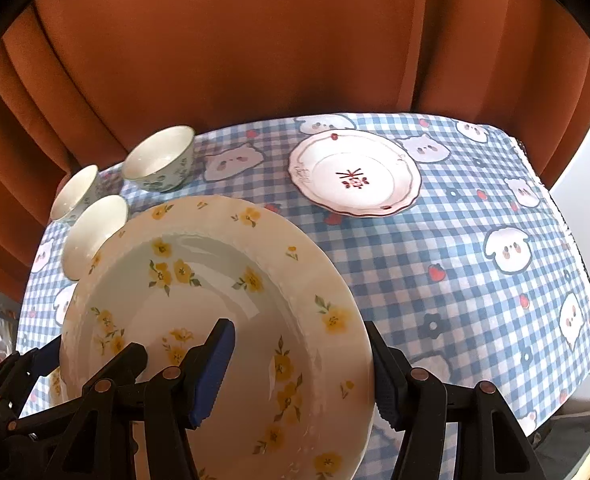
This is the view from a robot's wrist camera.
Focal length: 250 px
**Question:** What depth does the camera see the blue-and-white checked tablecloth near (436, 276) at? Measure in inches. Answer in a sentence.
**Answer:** The blue-and-white checked tablecloth near (436, 276) sits about 9.8 inches away.

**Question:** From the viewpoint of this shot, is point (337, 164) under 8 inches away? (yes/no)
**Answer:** no

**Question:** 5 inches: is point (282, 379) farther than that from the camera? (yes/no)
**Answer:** no

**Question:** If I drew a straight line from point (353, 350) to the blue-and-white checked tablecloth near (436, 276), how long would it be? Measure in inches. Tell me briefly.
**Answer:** ~8.5 inches

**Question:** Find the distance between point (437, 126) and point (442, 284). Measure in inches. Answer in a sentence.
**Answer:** It's about 13.9 inches.

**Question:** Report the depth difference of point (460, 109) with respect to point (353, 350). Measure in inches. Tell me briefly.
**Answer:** About 12.8 inches further away.

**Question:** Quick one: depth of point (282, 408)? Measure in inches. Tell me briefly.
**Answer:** 3.6 inches.

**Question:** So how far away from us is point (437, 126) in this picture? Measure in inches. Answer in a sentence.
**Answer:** The camera is 16.0 inches from point (437, 126).

